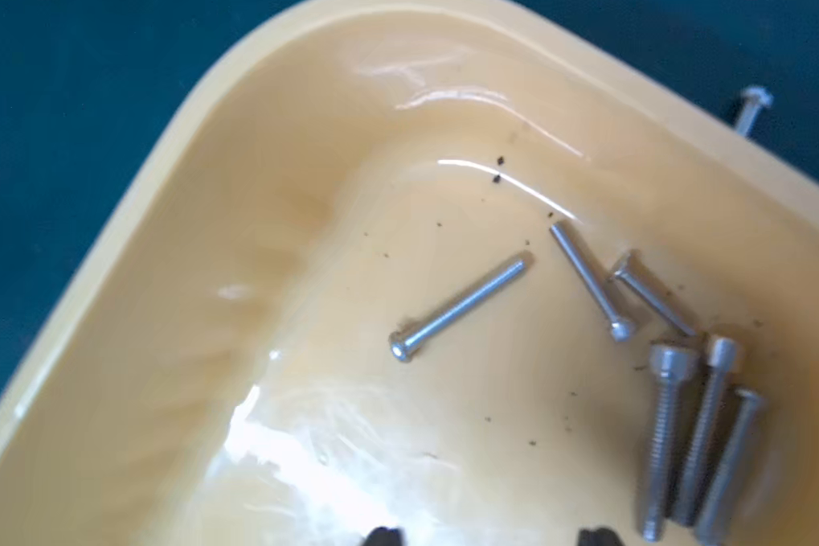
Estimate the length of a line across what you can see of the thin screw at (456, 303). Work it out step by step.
Physical size ≈ 4.8 cm
Edges: (392, 353), (524, 252)
Size in the image = √((524 − 392)² + (353 − 252)²) = 166 px
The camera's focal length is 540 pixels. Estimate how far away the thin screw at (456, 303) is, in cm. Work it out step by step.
Distance from the camera = focal length × physical size ÷ size in the image = 540 × 4.8 ÷ 166 = 15.6 cm
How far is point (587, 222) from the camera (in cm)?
15.8
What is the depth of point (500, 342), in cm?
15.8
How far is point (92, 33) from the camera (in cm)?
18.2
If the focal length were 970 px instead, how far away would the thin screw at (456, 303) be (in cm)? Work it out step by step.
Distance from the camera = focal length × physical size ÷ size in the image = 970 × 4.8 ÷ 166 = 28.0 cm
